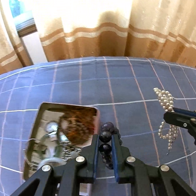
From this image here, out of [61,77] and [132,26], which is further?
[132,26]

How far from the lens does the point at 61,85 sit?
33.4 centimetres

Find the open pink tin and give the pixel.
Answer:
[66, 125]

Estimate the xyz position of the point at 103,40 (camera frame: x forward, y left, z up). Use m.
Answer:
(0.691, -0.031, 0.396)

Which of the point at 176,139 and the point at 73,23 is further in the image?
the point at 73,23

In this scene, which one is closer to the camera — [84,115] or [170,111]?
[170,111]

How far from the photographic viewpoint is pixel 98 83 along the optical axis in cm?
33.5

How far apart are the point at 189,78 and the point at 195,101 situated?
0.126 meters

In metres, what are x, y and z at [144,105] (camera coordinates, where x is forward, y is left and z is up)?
(0.291, -0.128, -0.020)

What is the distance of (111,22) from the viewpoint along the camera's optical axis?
0.598m

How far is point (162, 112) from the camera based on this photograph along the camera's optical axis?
27.8 centimetres

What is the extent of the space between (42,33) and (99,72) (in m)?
0.485

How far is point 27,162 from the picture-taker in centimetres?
18.2

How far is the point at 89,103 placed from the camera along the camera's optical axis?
0.299 metres

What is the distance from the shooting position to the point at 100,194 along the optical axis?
172mm

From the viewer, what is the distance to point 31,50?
2.322 feet

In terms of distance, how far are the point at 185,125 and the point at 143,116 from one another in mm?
168

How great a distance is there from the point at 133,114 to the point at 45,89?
27.5cm
